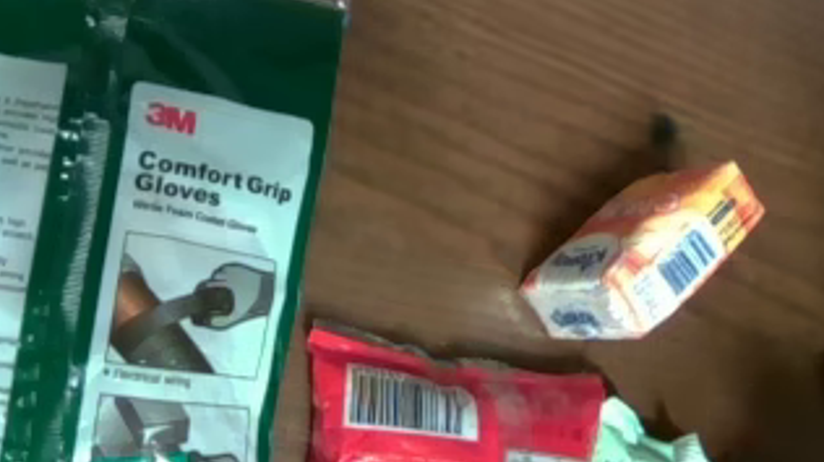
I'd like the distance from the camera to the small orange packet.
28.0 cm
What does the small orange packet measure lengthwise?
8.6 cm
